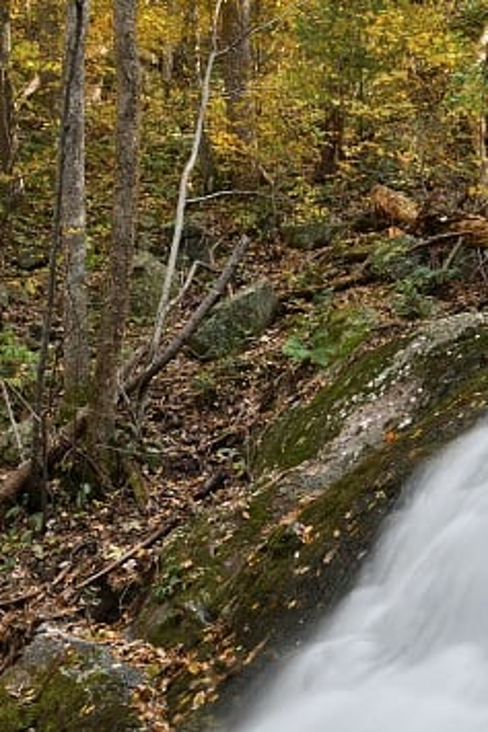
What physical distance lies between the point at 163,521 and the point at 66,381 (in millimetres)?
1840

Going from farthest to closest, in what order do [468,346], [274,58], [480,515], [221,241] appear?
1. [274,58]
2. [221,241]
3. [468,346]
4. [480,515]

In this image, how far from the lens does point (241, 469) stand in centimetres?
955

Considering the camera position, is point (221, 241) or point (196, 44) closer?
point (221, 241)

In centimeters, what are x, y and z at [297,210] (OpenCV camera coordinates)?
(69, -193, 1475)

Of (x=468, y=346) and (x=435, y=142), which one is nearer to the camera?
(x=468, y=346)

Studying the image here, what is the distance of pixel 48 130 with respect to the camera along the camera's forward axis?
60.9ft

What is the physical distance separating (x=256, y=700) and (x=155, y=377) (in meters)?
4.91

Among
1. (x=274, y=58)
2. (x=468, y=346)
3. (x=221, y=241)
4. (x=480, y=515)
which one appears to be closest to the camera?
(x=480, y=515)

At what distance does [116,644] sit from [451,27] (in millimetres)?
13179

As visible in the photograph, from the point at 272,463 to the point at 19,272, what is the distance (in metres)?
6.71

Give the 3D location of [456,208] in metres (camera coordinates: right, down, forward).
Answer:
(2.27, -1.66, 12.31)

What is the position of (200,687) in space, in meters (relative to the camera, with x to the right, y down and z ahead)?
(-0.28, 2.04, 7.01)

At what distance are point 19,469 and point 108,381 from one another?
1.21 meters

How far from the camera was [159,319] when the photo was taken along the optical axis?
35.4ft

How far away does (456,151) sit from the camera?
1439cm

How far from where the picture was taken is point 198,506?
365 inches

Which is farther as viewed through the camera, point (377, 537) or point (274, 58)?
point (274, 58)

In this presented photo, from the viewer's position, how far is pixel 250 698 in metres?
6.72

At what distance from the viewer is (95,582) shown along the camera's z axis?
8.87 meters

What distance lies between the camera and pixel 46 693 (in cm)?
749

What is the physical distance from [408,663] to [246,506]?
2332 millimetres

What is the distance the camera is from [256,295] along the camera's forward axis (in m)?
11.9
